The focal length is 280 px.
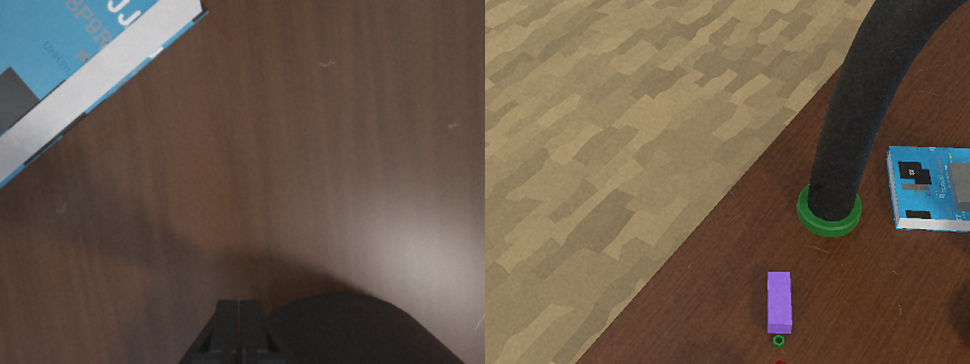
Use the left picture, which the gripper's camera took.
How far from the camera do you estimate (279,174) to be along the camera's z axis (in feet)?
0.382

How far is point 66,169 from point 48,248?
0.113ft

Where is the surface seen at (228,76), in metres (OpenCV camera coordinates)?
(-0.006, -0.043, 0.112)

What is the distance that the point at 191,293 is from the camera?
120 mm

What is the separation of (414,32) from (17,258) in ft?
0.619

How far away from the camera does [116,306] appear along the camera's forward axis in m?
0.119

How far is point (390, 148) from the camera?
11.7cm

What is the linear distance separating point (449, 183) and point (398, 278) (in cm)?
4.6

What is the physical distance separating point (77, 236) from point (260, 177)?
0.081 meters

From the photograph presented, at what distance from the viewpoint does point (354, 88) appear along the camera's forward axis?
0.114m

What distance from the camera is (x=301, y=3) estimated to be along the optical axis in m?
0.110

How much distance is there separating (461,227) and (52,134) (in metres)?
0.174

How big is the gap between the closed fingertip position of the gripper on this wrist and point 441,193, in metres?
0.099

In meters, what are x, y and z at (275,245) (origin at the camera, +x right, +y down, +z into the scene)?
(0.014, 0.027, 0.119)

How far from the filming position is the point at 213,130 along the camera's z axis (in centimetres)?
11.4

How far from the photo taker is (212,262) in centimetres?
11.9

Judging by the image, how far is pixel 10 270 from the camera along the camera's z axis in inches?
4.55

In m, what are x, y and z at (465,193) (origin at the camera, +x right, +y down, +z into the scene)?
(0.095, 0.005, 0.120)

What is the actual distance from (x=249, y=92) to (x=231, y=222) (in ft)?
0.177

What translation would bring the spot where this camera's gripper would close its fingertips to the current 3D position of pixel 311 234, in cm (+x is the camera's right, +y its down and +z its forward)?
(3.1, -2.5, 2.5)
